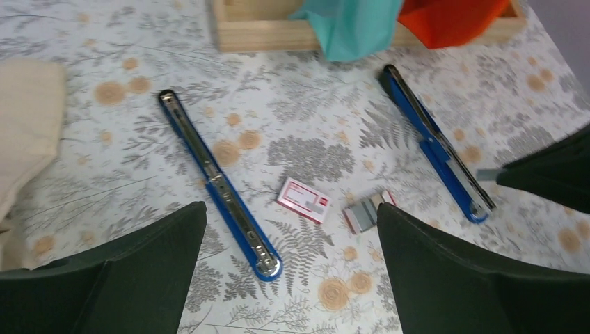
Operator: How far into the scene is the blue stapler at (476, 204), counting from the camera (inches)? A rough figure will do.
Robot: Somewhere near 18 inches.
Operator: how long is the thing, the blue stapler at (476, 204)
(Unit: inches) A rough figure will do.
Robot: I'd guess 11 inches.
Operator: Say how far the box at (254, 27) is from the blue stapler at (476, 204). (Unit: inches) A rough figure will do.
Robot: I get 17 inches.
